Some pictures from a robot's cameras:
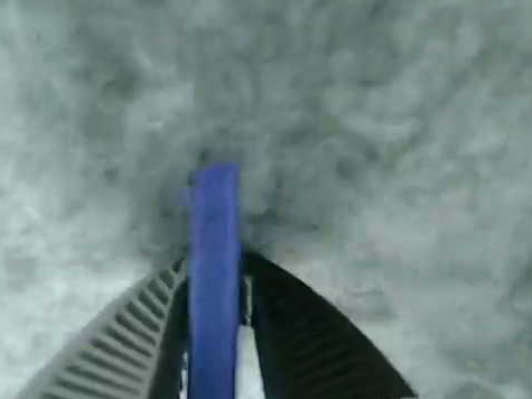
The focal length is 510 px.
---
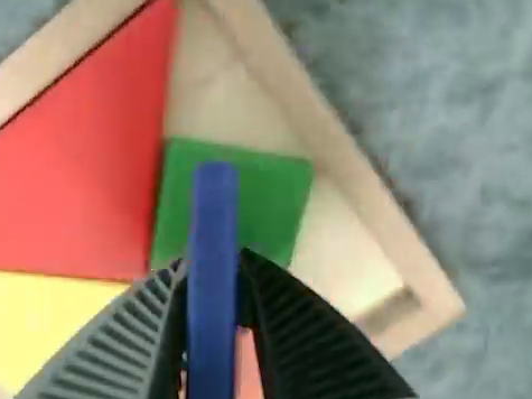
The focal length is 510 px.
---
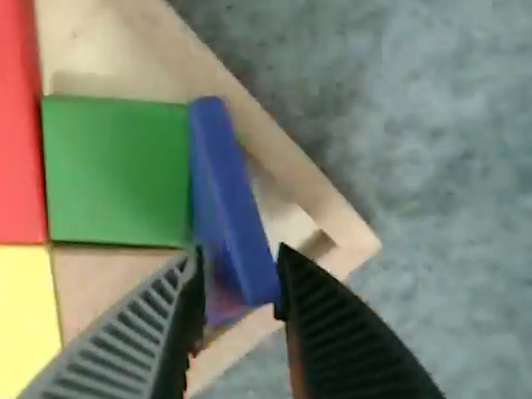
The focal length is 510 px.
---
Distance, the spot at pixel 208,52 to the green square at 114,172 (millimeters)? I get 37 millimetres.
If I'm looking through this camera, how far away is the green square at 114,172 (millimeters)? 123 millimetres, roughly.
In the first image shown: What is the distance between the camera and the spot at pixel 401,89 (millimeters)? I'd estimate 105 millimetres.
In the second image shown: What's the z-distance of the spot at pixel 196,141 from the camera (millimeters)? 120 millimetres or so.
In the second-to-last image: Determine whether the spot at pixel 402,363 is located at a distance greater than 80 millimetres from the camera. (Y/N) Y
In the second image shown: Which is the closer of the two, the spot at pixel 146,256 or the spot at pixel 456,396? the spot at pixel 146,256
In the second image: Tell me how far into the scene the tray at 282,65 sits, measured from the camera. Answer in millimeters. It's roughly 114 millimetres from the lens.
